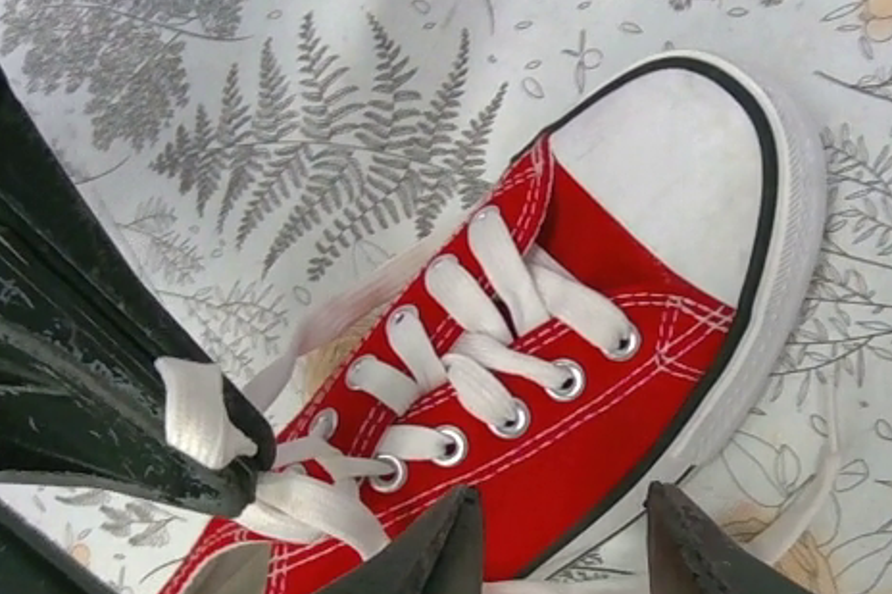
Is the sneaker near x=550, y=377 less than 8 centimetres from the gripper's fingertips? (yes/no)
yes
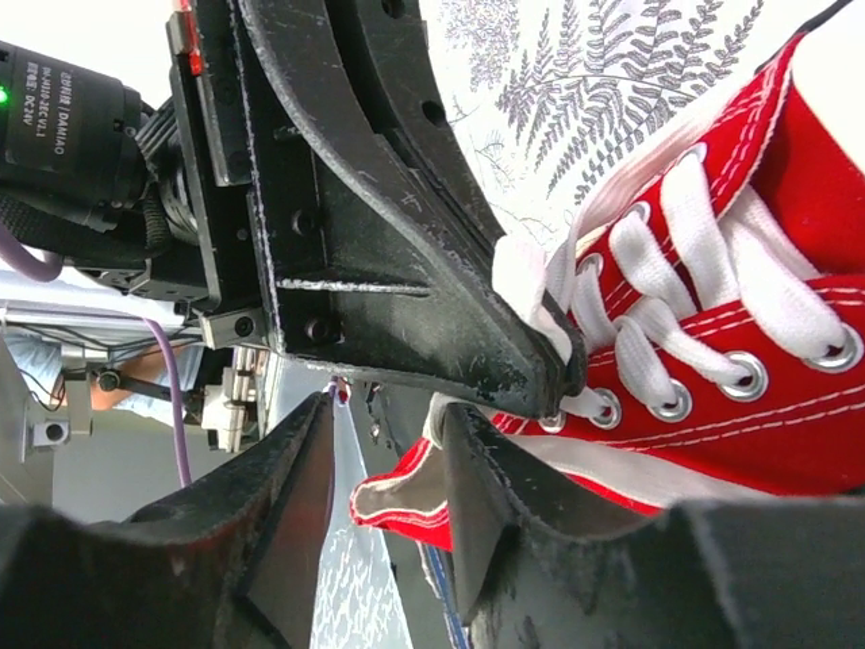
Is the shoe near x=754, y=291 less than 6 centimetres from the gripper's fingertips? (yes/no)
no
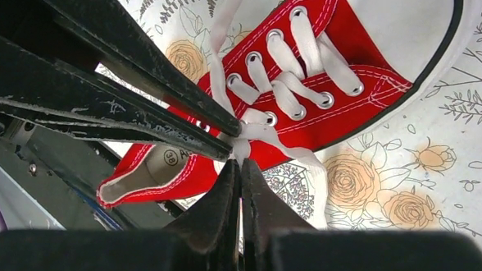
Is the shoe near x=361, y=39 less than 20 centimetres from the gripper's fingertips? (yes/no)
yes
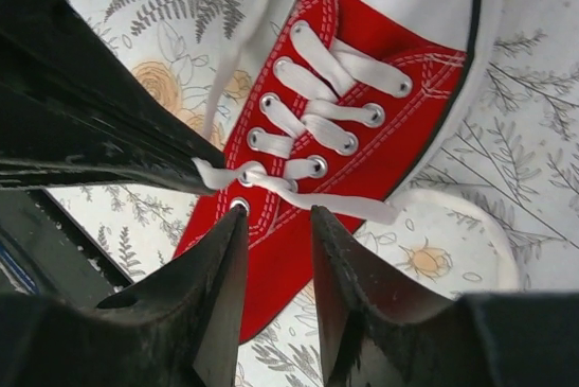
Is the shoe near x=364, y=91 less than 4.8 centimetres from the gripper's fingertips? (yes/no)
no
